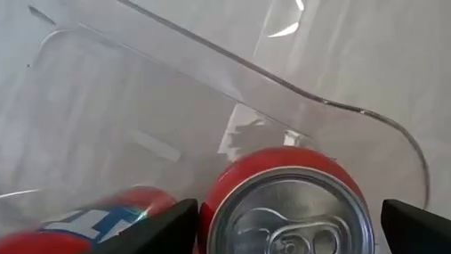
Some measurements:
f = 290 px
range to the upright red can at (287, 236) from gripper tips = 17 millimetres.
